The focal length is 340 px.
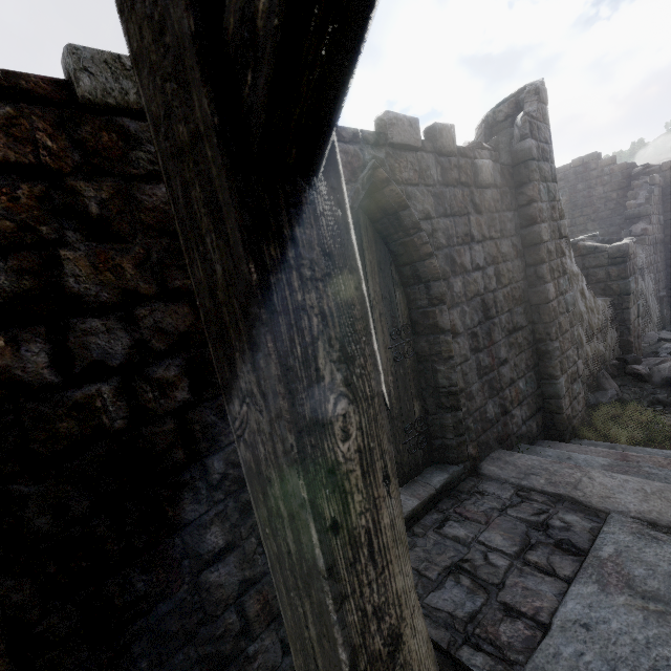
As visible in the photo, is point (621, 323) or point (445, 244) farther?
point (621, 323)

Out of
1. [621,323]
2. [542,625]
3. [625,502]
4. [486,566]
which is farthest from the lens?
[621,323]

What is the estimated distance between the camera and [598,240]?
34.8 ft

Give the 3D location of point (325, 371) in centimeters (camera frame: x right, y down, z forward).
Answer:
(-2, 7, 68)

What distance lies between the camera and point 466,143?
18.4ft

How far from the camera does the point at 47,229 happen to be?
2.01 metres

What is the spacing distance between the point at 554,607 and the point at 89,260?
4.57 m

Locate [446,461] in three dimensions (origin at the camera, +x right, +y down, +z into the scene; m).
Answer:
(1.63, 1.87, 4.96)

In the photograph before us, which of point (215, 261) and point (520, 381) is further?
point (520, 381)

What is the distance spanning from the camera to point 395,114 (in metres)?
3.85

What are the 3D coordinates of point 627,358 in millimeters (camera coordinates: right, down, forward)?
(7846, 606, 9016)

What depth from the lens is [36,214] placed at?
1978 mm

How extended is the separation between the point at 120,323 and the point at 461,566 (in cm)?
394

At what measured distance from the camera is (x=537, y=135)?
604cm

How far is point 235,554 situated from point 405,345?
119 inches

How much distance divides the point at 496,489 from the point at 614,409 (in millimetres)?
5057

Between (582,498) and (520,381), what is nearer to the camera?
(582,498)

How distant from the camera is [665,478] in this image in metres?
4.32

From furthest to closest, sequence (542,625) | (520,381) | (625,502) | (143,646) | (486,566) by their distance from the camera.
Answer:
(520,381)
(625,502)
(486,566)
(542,625)
(143,646)

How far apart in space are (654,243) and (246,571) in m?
19.3

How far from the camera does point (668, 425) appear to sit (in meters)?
6.71

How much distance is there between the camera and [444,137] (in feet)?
14.7

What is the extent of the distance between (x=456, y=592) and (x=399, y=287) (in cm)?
342
